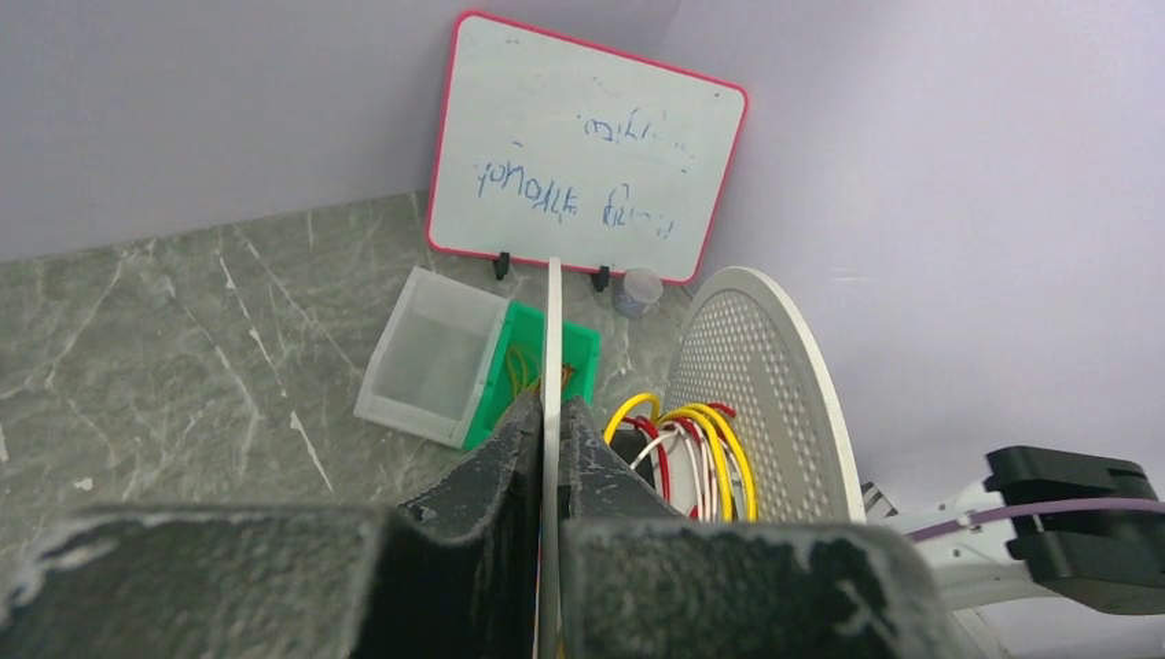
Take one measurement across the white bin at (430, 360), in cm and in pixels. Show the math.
Actual size: about 18.7 cm
Edge pixels: (407, 431), (457, 283)
Size in pixels = sqrt((457 - 407)^2 + (431 - 283)^2) = 156 px
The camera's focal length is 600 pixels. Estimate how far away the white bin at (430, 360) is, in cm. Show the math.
Depth = focal length * actual size / size in pixels = 600 * 18.7 / 156 = 71.9 cm
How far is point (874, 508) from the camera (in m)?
0.856
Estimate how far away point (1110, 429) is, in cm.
63.4
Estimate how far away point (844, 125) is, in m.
0.754
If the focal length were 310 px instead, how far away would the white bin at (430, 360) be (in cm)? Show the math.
Depth = focal length * actual size / size in pixels = 310 * 18.7 / 156 = 37.2 cm
